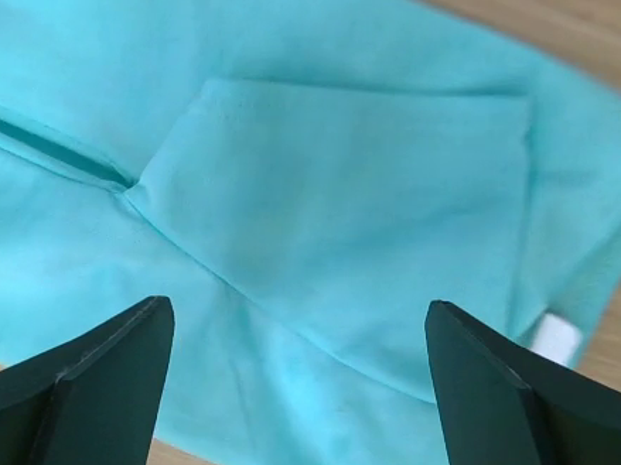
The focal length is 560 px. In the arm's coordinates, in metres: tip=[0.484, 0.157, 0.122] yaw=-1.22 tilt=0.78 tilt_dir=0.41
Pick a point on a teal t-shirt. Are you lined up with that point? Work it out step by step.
Teal t-shirt: at (277, 190)
Where the gripper would land, going straight down: (313, 263)
Error right in the picture: about -0.017 m
Error up in the picture: about 0.033 m
Picture right, in the arm's axes = (cos(yaw), sin(yaw)) = (cos(-1.22), sin(-1.22)) = (0.344, -0.939)
Picture up, in the arm's axes = (-sin(yaw), cos(yaw)) = (0.939, 0.344)
Move = error right * picture right + error up * picture up = -0.017 * (0.344, -0.939) + 0.033 * (0.939, 0.344) = (0.025, 0.027) m
Goal = tip + move = (0.484, 0.157) + (0.025, 0.027) = (0.509, 0.184) m
Length of the move = sqrt(0.025^2 + 0.027^2) = 0.037 m
Lined up (within 0.02 m)? 0.037 >= 0.02, so no
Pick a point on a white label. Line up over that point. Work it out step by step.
White label: at (555, 332)
Where the gripper would land, going straight down: (313, 263)
Error right in the picture: about 0.105 m
Error up in the picture: about -0.028 m
Picture right, in the arm's axes = (cos(yaw), sin(yaw)) = (cos(-1.22), sin(-1.22)) = (0.344, -0.939)
Picture up, in the arm's axes = (-sin(yaw), cos(yaw)) = (0.939, 0.344)
Move = error right * picture right + error up * picture up = 0.105 * (0.344, -0.939) + (-0.028) * (0.939, 0.344) = (0.010, -0.108) m
Goal = tip + move = (0.484, 0.157) + (0.010, -0.108) = (0.494, 0.049) m
Length of the move = sqrt(0.010^2 + (-0.108)^2) = 0.108 m
Lined up already (within 0.02 m)? 0.108 >= 0.02, so no
